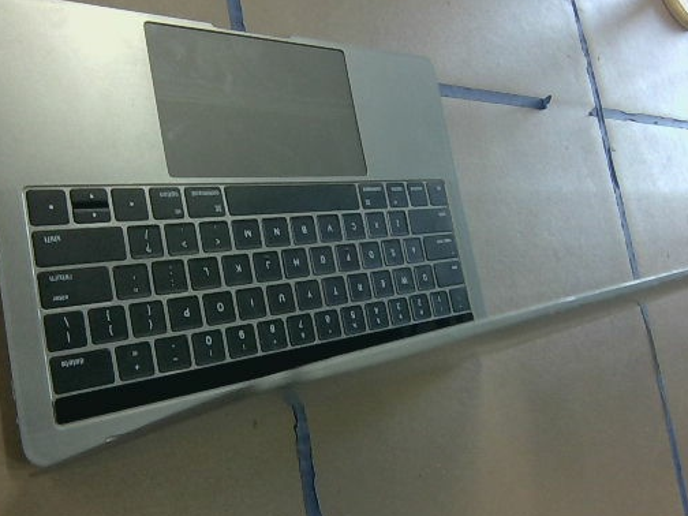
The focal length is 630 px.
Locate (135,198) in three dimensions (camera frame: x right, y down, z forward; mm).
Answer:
(-103, -29, 312)

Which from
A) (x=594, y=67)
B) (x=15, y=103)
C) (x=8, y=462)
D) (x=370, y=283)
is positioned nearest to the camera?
(x=8, y=462)

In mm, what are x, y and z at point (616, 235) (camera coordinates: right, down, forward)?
(254, -21, 602)

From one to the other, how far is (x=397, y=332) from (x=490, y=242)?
131mm

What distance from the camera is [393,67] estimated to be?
44.9 cm

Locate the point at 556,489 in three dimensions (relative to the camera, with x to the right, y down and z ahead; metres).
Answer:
(0.157, 0.172, 0.475)

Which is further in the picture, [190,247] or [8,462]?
[190,247]

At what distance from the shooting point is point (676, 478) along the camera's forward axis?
58.2 centimetres

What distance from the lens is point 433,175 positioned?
451 millimetres

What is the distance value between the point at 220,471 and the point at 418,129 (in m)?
0.266

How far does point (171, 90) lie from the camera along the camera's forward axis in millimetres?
337

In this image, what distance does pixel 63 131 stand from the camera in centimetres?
29.6

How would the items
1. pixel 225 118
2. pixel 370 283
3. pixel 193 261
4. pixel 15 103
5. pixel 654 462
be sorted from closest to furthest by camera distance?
pixel 15 103, pixel 193 261, pixel 225 118, pixel 370 283, pixel 654 462

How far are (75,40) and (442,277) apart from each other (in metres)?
0.265

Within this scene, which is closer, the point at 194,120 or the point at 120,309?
the point at 120,309

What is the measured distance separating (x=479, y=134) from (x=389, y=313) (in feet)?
0.612

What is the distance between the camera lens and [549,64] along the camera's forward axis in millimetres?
589

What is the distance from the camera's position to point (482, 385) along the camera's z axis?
0.449 metres

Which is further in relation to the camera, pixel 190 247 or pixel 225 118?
pixel 225 118

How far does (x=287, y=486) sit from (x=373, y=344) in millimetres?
97

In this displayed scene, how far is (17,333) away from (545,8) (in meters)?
0.542

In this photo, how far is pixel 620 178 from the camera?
627mm

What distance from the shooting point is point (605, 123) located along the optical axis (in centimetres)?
63.1
